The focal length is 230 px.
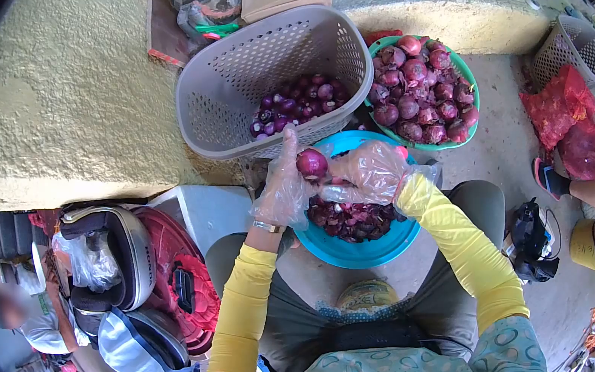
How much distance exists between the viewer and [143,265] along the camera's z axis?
1.231ft

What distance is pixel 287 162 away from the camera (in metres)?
0.336

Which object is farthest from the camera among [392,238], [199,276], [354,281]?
[354,281]

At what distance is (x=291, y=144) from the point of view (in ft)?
1.128

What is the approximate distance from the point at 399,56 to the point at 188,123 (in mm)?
529

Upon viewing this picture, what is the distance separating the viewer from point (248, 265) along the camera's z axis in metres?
0.327

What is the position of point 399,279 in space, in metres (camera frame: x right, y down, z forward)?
(0.366, 0.340, 0.741)

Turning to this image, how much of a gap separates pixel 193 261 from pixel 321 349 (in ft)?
1.094

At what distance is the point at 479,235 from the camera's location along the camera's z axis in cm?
24.7

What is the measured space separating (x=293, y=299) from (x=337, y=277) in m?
0.455

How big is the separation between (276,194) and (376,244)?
500 millimetres

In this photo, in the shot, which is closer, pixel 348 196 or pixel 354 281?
pixel 348 196

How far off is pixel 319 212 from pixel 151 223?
50.4 centimetres

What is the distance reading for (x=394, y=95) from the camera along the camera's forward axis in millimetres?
489

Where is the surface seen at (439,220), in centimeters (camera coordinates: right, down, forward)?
(19.4, 4.6, 27.6)

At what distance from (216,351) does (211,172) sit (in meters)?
0.513

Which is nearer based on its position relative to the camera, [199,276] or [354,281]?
[199,276]

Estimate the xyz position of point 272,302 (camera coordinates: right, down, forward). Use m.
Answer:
(-0.048, 0.210, 0.383)

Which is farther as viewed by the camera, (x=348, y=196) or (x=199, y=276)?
(x=199, y=276)

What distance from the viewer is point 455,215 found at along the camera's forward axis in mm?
267

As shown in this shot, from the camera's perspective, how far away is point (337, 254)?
0.650 metres

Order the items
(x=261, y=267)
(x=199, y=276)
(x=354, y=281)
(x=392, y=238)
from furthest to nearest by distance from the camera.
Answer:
(x=354, y=281)
(x=392, y=238)
(x=199, y=276)
(x=261, y=267)

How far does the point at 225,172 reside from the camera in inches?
30.06
